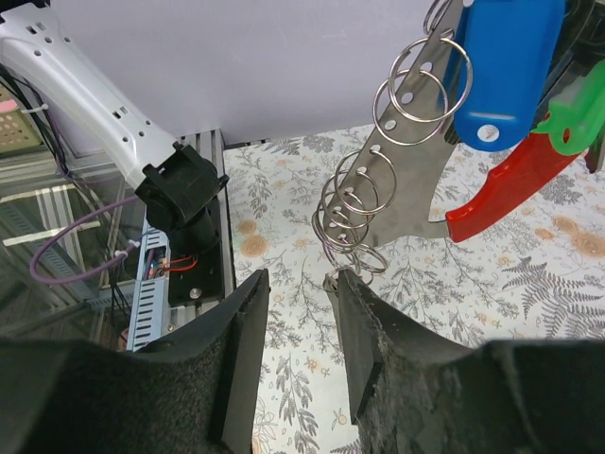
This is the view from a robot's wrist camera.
1. closer one? point (133, 26) / point (135, 326)
Point (135, 326)
2. Which sits further from the lens, point (309, 186) or point (189, 335)?
Point (309, 186)
3. Let me know the depth of point (249, 37).
~63.1 centimetres
4. Tell me the distance from the viewpoint to point (394, 27).
~66.5 centimetres
